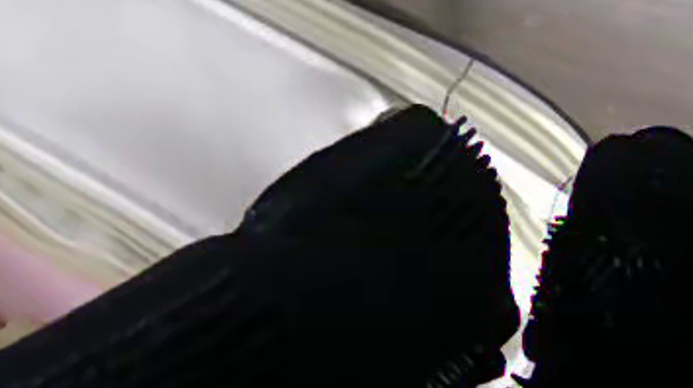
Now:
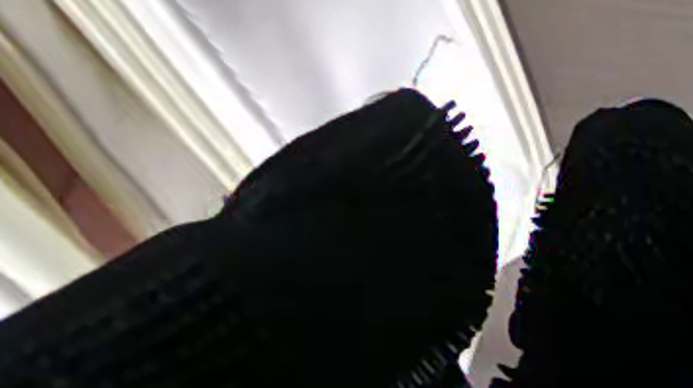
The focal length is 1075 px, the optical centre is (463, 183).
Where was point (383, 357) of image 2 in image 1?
on the gripper
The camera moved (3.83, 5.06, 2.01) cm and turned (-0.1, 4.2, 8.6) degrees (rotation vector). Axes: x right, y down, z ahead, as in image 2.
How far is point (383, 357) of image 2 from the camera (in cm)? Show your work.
In image 1: it moves with the camera, so can't triangulate
Depth by eye: about 8.3 cm
